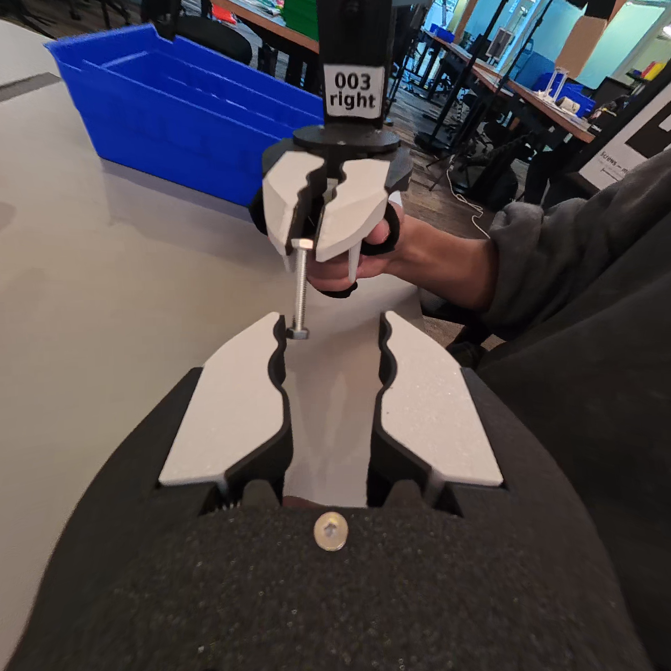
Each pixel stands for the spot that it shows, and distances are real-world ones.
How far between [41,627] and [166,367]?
213 millimetres

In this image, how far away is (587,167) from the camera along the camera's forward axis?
0.56 metres

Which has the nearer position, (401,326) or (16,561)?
(401,326)

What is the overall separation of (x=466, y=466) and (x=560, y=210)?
1.357 ft

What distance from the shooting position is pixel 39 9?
220.1cm

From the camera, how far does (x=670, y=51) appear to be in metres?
3.30

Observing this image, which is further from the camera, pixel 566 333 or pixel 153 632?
pixel 566 333

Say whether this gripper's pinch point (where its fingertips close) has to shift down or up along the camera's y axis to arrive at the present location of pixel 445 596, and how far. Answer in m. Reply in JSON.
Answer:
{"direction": "down", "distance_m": 0.049}

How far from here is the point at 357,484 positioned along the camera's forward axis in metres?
0.23

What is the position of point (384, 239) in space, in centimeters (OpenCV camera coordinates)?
(3.1, -6.0, 17.6)

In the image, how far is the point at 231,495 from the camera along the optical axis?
0.210 ft

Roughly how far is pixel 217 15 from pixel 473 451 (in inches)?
212.47

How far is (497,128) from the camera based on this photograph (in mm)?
2740

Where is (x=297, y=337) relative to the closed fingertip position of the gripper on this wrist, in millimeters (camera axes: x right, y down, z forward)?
(-16, 11, -17)

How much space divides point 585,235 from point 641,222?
0.146ft

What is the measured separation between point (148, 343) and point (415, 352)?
23.3 centimetres

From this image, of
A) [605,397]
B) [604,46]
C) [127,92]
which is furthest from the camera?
[604,46]

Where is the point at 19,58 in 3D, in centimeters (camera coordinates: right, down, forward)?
(-48.0, -42.2, 42.8)

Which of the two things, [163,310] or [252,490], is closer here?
[252,490]

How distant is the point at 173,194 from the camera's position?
1.177ft

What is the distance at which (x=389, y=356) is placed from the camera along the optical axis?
3.83 inches

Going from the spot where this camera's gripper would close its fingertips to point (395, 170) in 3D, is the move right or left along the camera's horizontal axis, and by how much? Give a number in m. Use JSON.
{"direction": "right", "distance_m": 0.036}

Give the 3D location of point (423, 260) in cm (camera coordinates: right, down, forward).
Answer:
(10.0, -8.6, 32.0)

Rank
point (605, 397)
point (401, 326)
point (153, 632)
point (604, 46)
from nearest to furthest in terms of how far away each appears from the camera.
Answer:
point (153, 632) < point (401, 326) < point (605, 397) < point (604, 46)

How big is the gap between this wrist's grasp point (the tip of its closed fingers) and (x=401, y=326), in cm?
4.1

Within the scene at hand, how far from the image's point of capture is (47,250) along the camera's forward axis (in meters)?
0.26

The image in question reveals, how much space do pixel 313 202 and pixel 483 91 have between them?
363.3 cm
